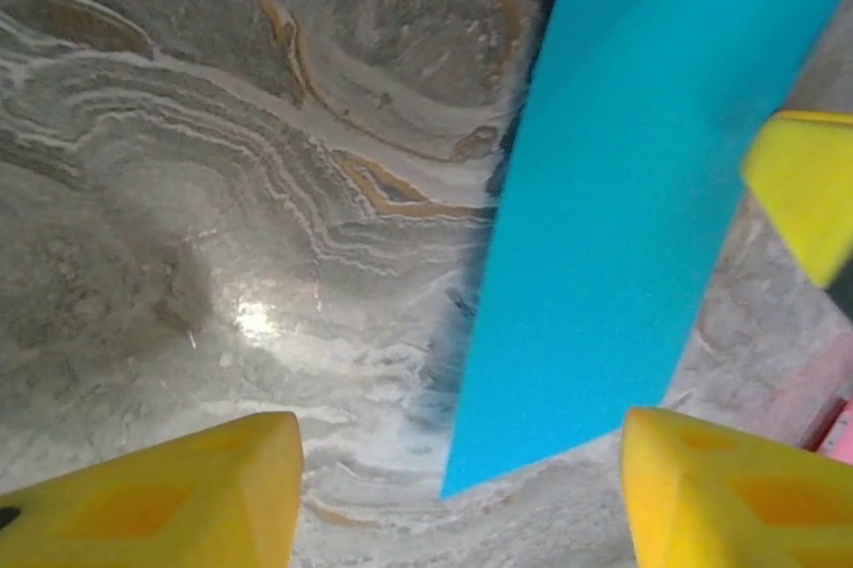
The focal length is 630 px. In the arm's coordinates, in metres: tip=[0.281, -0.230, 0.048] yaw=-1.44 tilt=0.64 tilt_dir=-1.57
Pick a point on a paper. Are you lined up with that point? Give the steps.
Paper: pixel (666, 130)
Going straight down, the gripper lands at: (350, 324)
Gap right in the picture ~ 0.080 m
Gap up in the picture ~ 0.020 m
Picture right, in the arm's axes = (cos(yaw), sin(yaw)) = (cos(-1.44), sin(-1.44)) = (0.130, -0.991)
Picture up, in the arm's axes = (-sin(yaw), cos(yaw)) = (0.991, 0.130)
Move = gap right * picture right + gap up * picture up = 0.080 * (0.130, -0.991) + 0.020 * (0.991, 0.130) = (0.030, -0.077) m
Target = tip + move = (0.281, -0.230) + (0.030, -0.077) = (0.311, -0.307) m
Distance to move = sqrt(0.030**2 + (-0.077)**2) = 0.083 m
Lined up (within 0.02 m)? 0.083 >= 0.02, so no
